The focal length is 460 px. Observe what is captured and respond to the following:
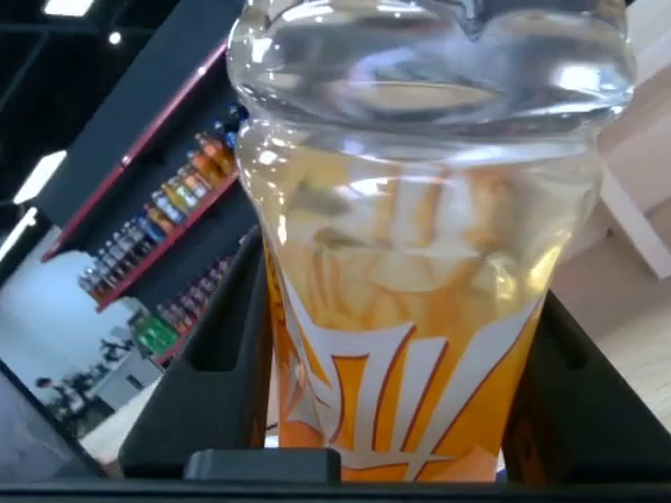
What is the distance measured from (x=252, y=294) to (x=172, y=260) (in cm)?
232.9

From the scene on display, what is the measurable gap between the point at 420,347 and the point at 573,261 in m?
0.48

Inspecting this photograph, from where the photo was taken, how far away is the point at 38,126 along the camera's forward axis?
3.55 metres

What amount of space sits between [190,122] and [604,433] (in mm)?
2020

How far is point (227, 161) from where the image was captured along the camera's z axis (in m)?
1.90

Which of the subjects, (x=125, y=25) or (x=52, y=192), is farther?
(x=125, y=25)

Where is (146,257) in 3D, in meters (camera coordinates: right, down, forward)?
(-0.878, 0.030, 2.136)

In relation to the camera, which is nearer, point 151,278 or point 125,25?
point 151,278

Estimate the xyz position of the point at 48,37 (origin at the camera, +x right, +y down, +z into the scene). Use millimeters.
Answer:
(-1898, -1420, 3035)

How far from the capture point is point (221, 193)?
6.938 feet

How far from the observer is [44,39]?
9.915ft

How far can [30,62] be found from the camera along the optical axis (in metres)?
3.06

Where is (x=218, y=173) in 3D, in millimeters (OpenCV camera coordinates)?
(-490, -326, 1935)

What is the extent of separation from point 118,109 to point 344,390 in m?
2.19

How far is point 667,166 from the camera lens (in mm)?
440

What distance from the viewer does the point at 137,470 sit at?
0.07 meters

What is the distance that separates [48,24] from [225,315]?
3725mm

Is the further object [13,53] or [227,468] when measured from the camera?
[13,53]

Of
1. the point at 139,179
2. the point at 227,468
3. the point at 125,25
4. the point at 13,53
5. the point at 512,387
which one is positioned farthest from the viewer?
the point at 125,25

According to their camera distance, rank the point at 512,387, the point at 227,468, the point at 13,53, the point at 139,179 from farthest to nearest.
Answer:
1. the point at 13,53
2. the point at 139,179
3. the point at 512,387
4. the point at 227,468

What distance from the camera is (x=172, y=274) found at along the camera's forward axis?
2.32 meters

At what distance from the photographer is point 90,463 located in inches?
24.15

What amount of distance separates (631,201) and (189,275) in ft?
7.18
